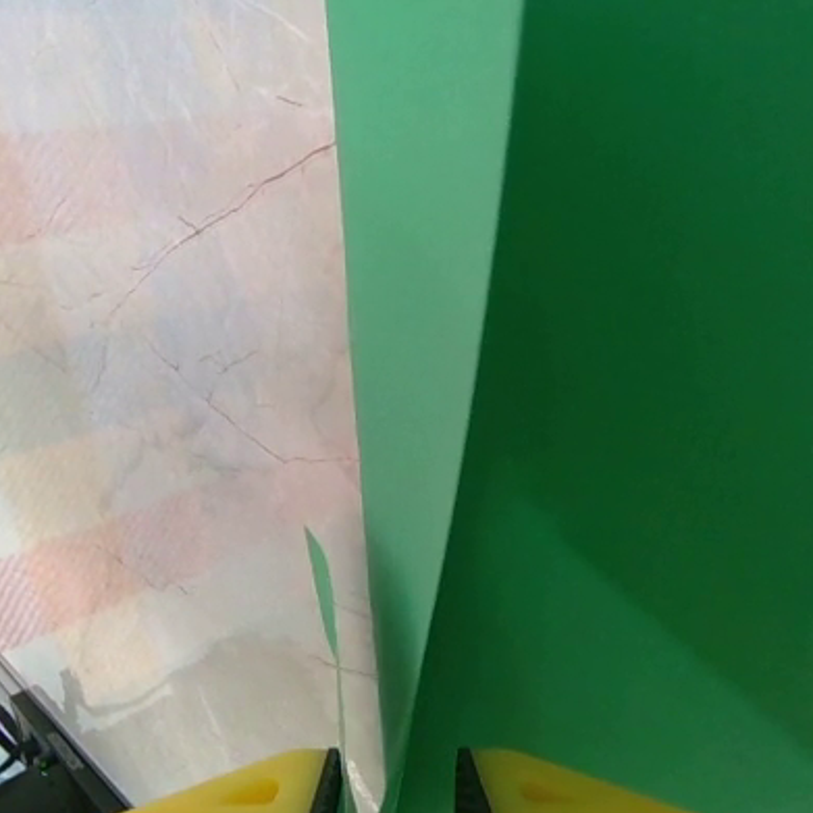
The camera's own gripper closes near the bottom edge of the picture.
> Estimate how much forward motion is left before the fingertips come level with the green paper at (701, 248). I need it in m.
0.020 m or so.
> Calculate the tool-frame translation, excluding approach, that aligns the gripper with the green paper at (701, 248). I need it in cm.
It's 3.2 cm right and 5.7 cm up.
